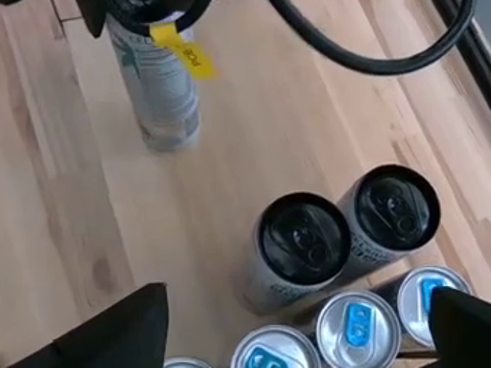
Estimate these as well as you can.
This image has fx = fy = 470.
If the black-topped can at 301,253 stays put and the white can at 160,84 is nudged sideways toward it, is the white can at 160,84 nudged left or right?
right

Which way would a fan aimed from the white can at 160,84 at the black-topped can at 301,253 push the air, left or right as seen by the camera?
right

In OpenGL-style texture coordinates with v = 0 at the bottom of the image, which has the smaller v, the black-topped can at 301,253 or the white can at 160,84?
the black-topped can

